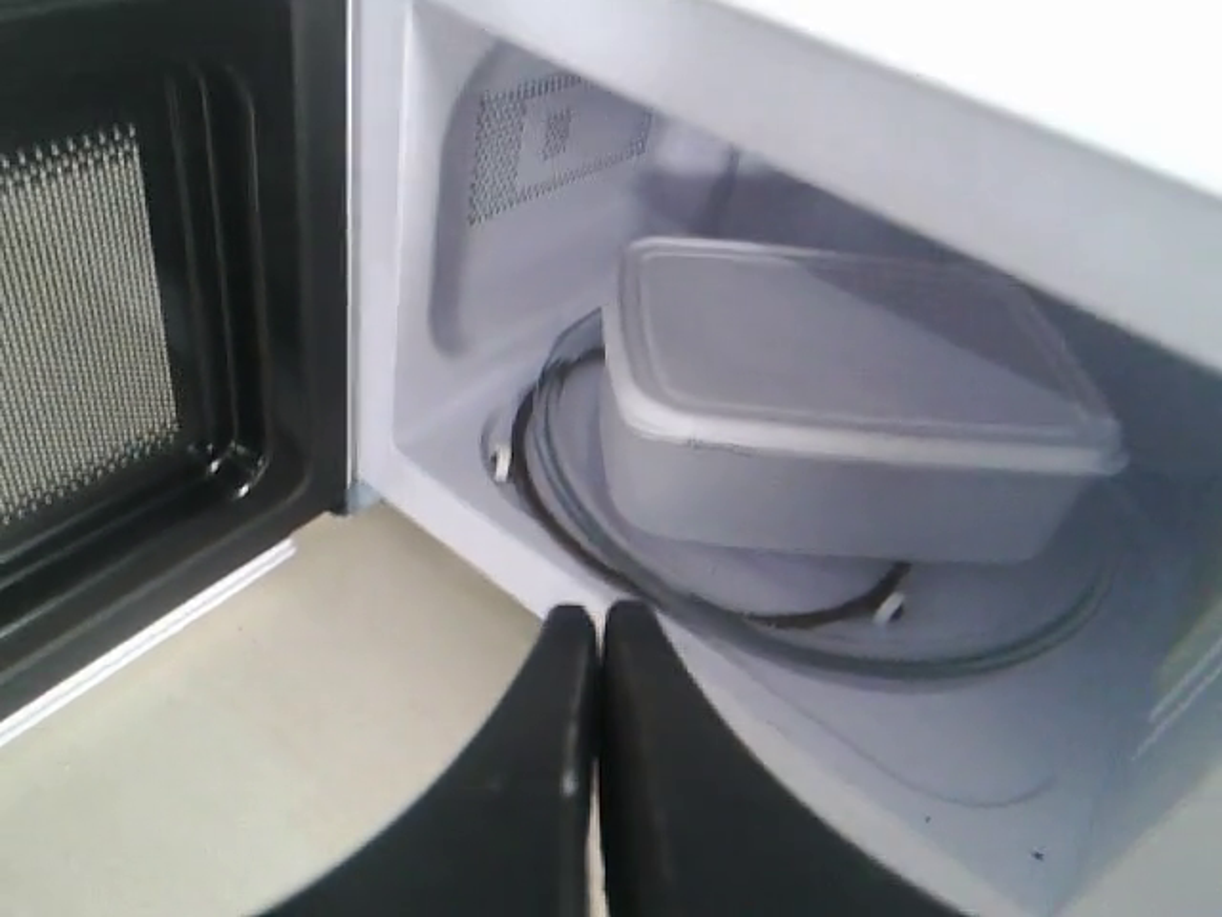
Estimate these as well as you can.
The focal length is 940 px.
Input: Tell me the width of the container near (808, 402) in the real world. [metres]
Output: 0.185
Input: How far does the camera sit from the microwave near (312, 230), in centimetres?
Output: 30.3
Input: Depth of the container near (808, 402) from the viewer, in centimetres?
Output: 33.4
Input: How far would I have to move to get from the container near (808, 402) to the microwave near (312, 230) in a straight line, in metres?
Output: 0.177
